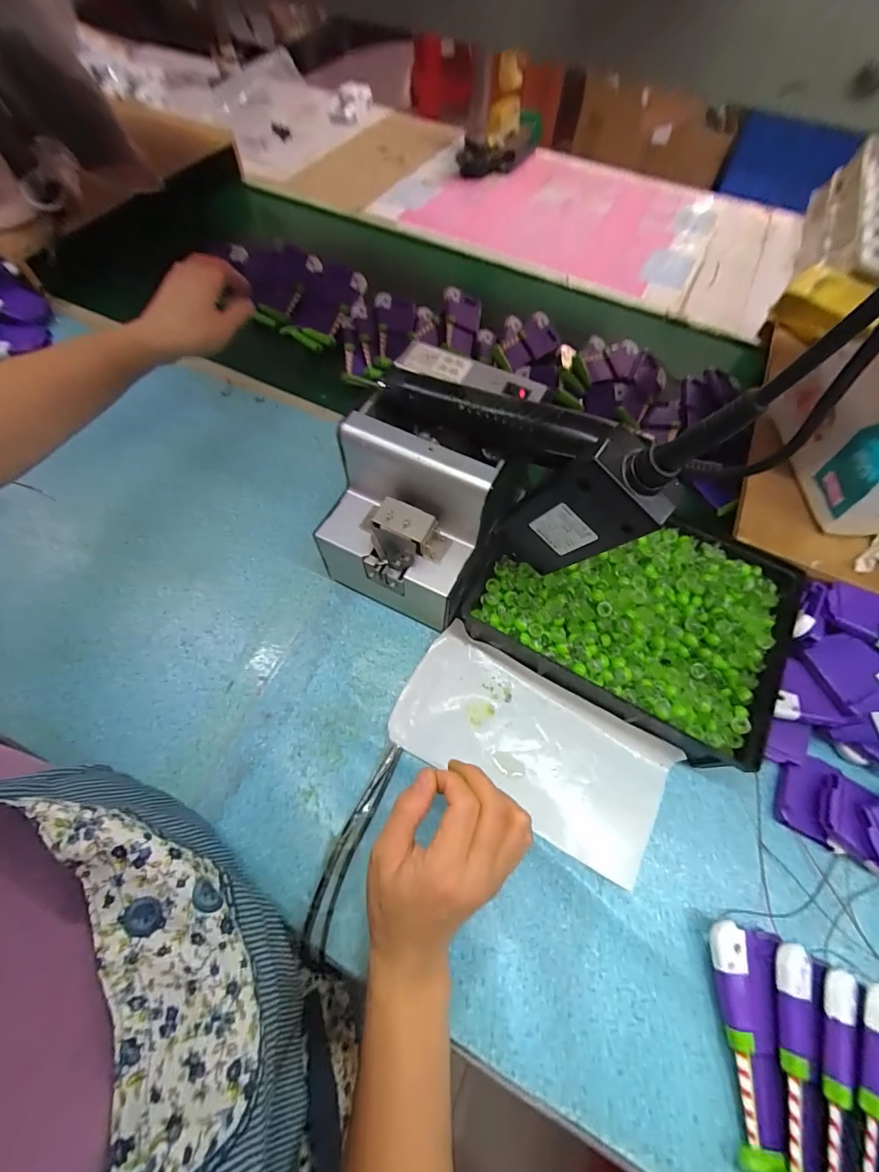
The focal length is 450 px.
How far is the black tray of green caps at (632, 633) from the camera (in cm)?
39.3
